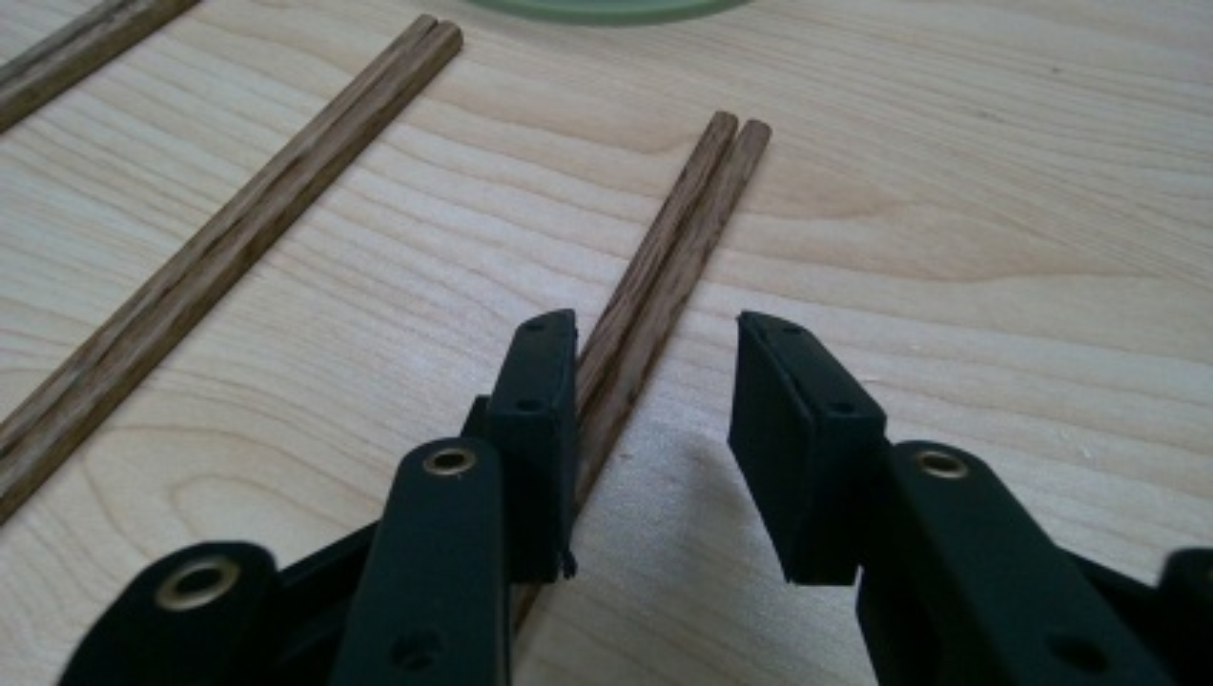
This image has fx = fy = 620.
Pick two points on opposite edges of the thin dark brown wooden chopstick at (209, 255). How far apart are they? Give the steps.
Real size ≈ 1.3 cm
Edge pixels: (192, 239), (235, 281)
Size in pixels = sqrt((235 - 192)^2 + (281 - 239)^2) = 60 px
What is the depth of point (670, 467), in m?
0.12
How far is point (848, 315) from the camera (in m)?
0.13
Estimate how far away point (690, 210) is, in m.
0.14
